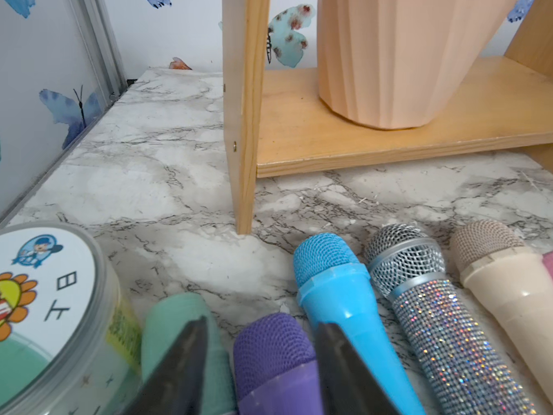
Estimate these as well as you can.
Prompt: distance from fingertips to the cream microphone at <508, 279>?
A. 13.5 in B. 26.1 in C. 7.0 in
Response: C.

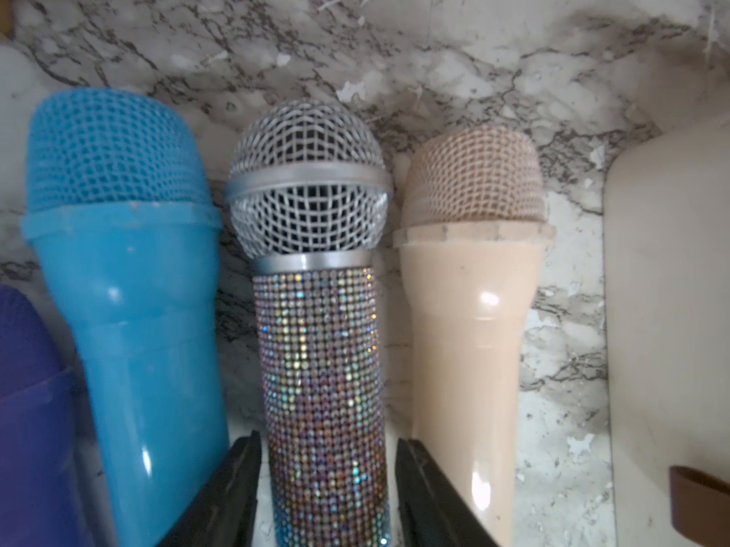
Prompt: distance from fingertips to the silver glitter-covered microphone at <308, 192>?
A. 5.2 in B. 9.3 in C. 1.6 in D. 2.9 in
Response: D.

